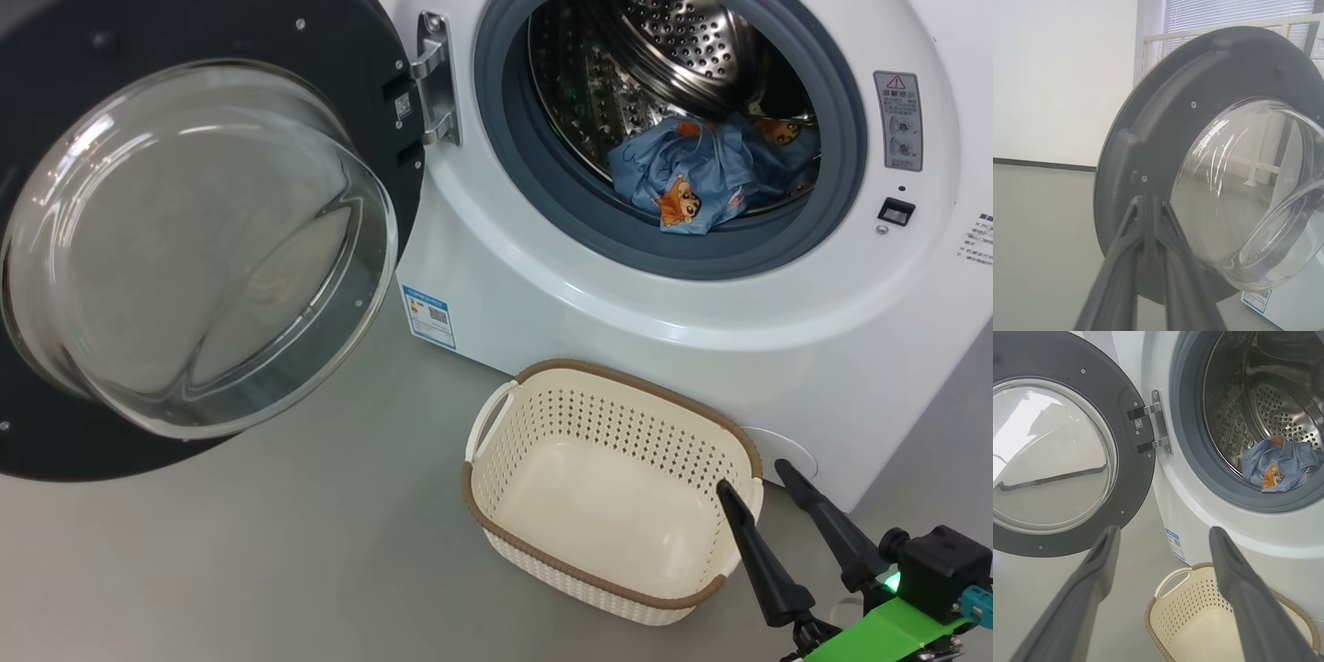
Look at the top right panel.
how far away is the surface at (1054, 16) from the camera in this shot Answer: 144 cm
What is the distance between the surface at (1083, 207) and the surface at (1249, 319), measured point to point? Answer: 92 cm
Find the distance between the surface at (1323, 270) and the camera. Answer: 50 cm
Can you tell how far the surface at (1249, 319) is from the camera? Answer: 65 cm
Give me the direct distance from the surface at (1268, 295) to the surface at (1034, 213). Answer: 104 cm
